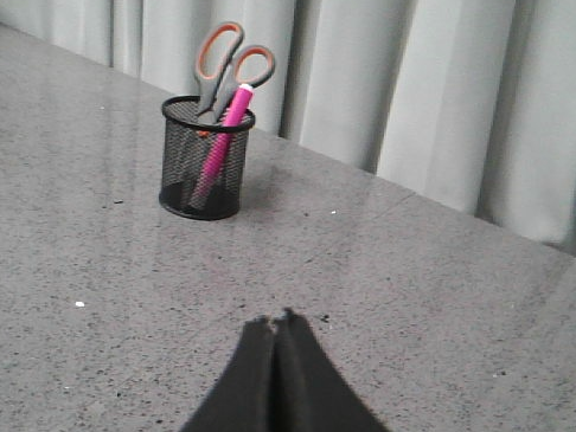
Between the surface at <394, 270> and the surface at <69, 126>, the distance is 17 inches.
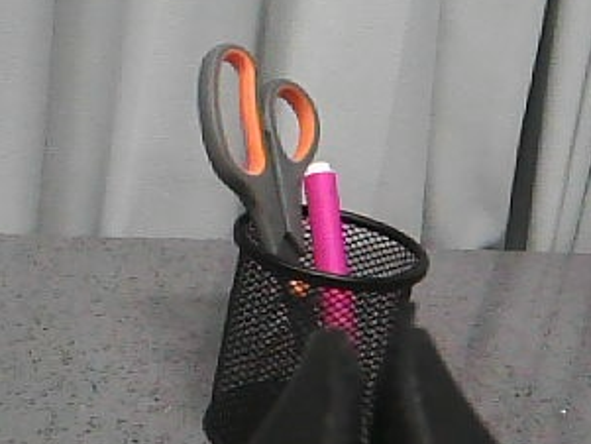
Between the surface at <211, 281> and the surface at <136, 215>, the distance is 3 inches.
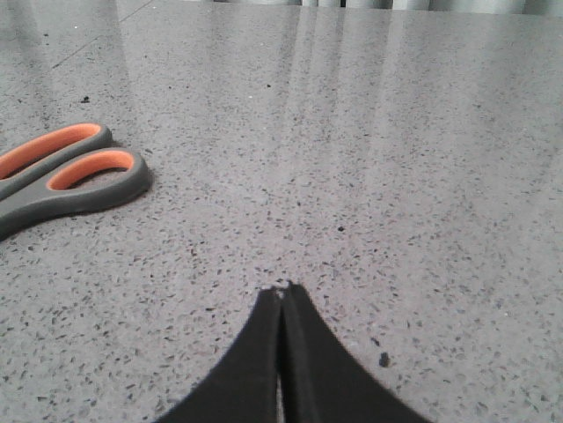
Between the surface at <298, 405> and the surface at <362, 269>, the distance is 5 inches.
